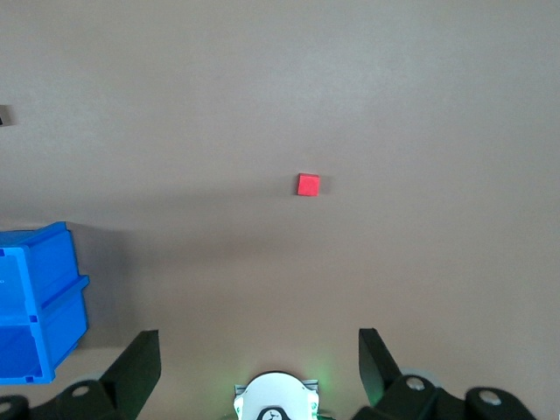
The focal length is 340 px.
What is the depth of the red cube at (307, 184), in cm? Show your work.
Real size ≈ 3.9 cm
Edge pixels: (298, 184), (319, 186)
Size in pixels = sqrt((319 - 298)^2 + (186 - 184)^2) = 21 px
Depth = focal length * real size / size in pixels = 340 * 3.9 / 21 = 63.1 cm
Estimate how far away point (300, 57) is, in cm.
58.8
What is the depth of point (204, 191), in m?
0.649
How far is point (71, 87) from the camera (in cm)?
60.6
